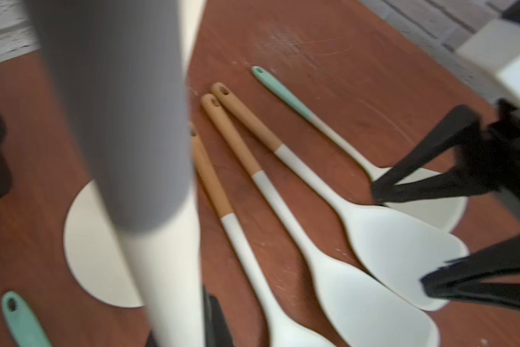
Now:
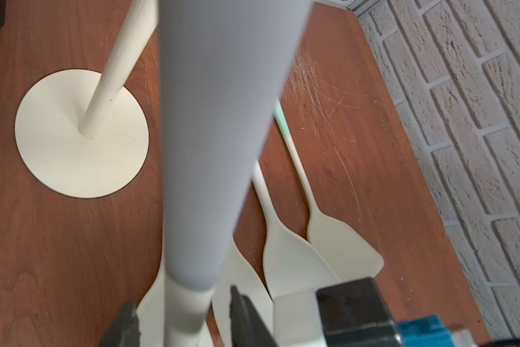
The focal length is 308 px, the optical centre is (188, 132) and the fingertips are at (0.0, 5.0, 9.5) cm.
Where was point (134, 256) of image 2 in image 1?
[238, 323]
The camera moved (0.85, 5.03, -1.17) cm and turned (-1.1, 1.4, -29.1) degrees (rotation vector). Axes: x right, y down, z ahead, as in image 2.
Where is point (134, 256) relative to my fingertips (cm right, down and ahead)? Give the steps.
Same point in image 1: (238, 323)
Lens distortion: small
With the camera's turn undone = (238, 323) rotated by (1.1, -1.4, 29.1) degrees = (134, 313)
Disparity in y = 313 - 256 = 57 px
Pixels from centre = 313 - 132 = 181 px
Depth = (focal length × move down - pixels from centre × move ahead) / disparity = (308 × 5.03 - 181 × (-1.17)) / 57 = (1549.24 - (-211.77)) / 57 = 1761.01 / 57 = 30.9 cm
Right of the camera ≈ -5.4 cm
Down from the camera ≈ 11.6 cm
Offset = (right, down, depth) - fingertips = (-5.4, 11.6, 30.9) - (0.0, 5.0, 9.5) = (-5.4, 6.6, 21.4) cm
Would closing now pinch that exact spot? no
